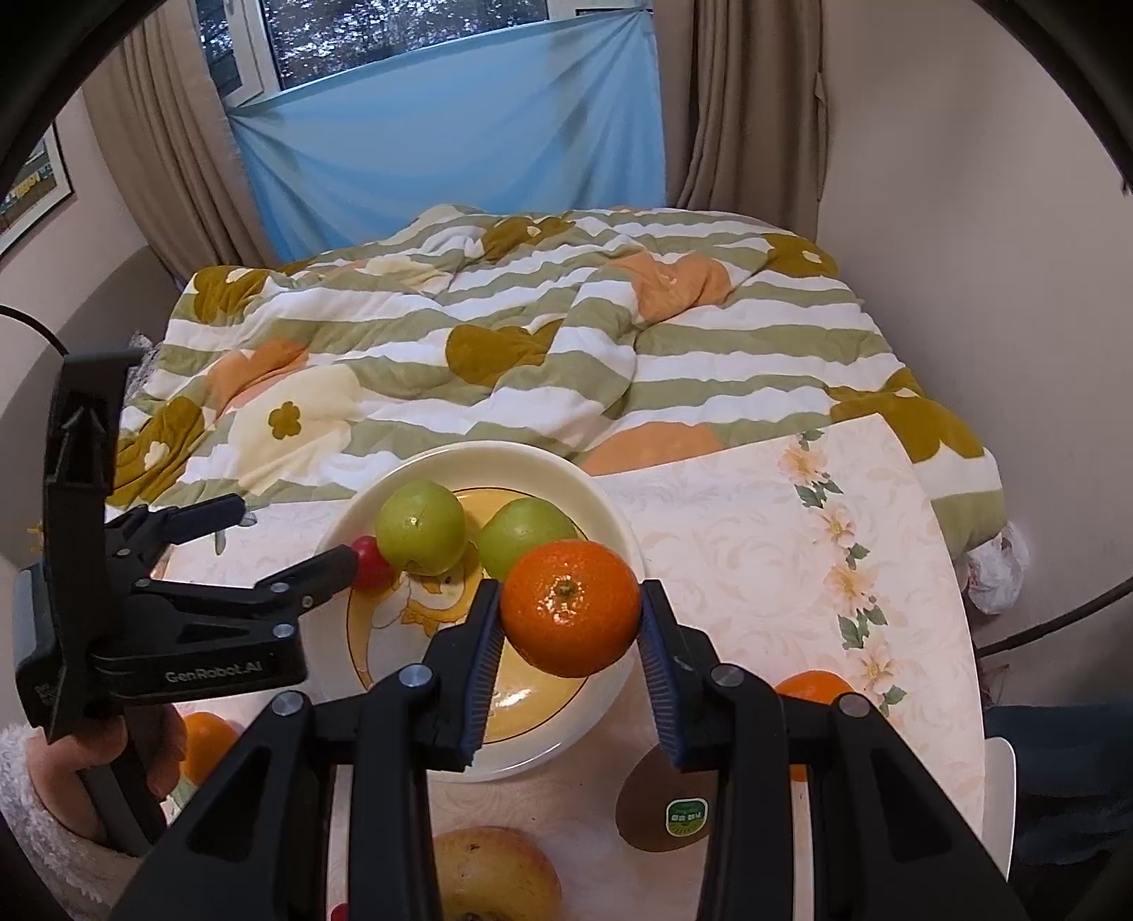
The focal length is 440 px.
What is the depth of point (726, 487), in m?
0.287
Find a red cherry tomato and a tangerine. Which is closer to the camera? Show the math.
Red cherry tomato: pixel (375, 574), depth ≈ 24.4 cm
Tangerine: pixel (572, 596), depth ≈ 10.1 cm
Compare the depths: 10.1 < 24.4
Closer: tangerine
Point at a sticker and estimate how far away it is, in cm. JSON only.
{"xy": [686, 817], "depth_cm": 14.1}
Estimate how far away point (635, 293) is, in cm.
66.2
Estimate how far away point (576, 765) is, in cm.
19.3
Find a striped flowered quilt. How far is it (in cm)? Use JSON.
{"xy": [615, 340], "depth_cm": 62.2}
